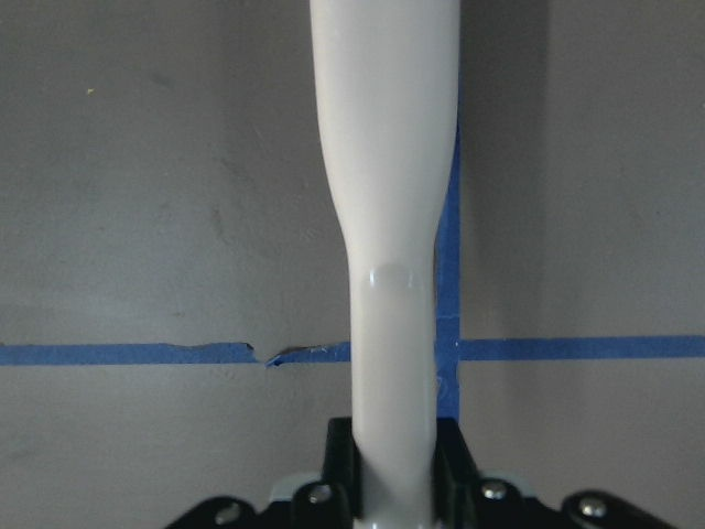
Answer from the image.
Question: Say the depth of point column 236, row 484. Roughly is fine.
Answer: 244 millimetres

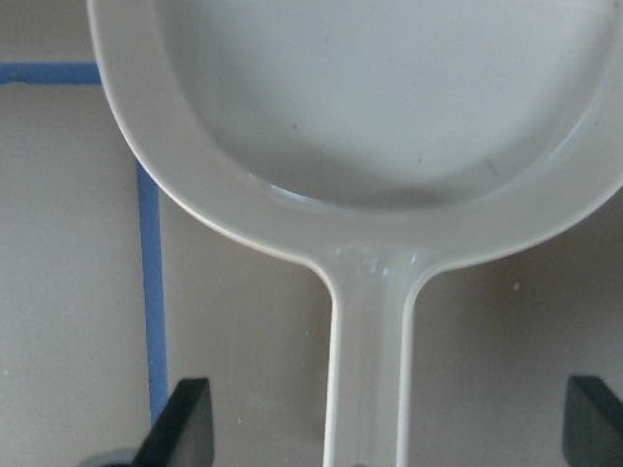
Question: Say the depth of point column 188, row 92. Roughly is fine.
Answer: 262 millimetres

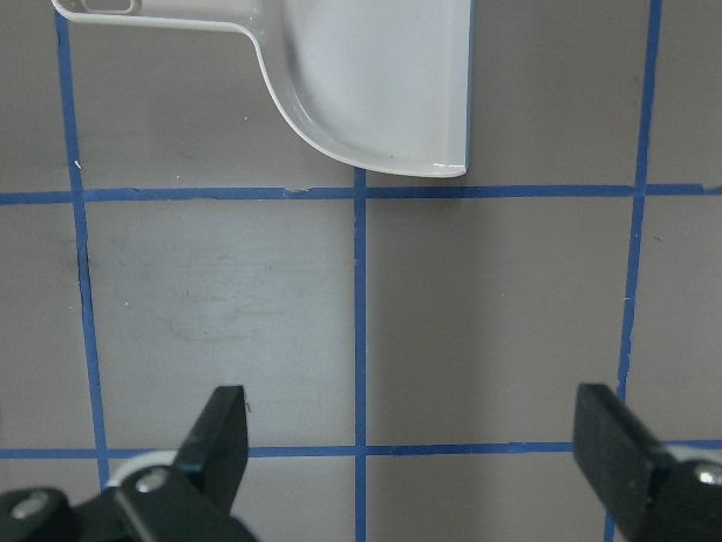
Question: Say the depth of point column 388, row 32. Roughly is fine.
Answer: 438 millimetres

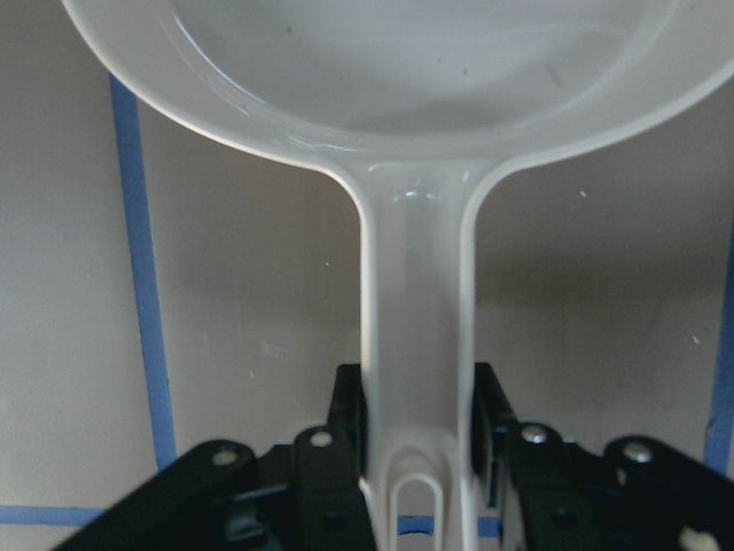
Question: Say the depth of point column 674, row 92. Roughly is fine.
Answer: 153 millimetres

